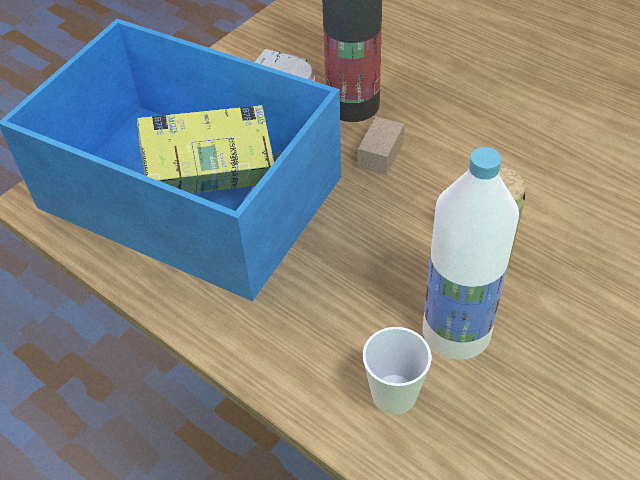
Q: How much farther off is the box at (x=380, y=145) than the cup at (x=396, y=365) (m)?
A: 0.222
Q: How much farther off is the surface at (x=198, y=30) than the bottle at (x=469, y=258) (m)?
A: 1.770
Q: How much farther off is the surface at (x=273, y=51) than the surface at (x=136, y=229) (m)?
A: 0.282
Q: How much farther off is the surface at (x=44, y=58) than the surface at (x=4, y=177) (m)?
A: 0.337
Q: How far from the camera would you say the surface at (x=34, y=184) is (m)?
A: 1.150
